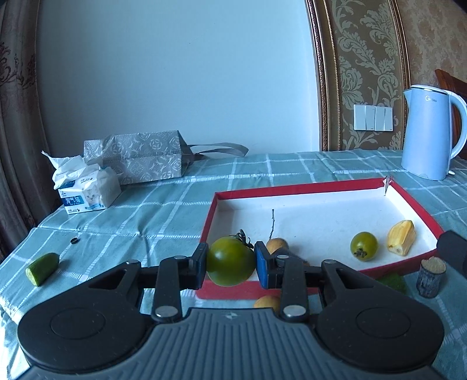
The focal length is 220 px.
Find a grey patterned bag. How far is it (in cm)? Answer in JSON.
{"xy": [141, 157], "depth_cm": 52.0}
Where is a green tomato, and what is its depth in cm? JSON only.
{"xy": [364, 244], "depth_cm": 20.8}
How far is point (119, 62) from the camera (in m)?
0.667
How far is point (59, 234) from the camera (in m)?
0.341
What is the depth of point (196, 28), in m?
0.605
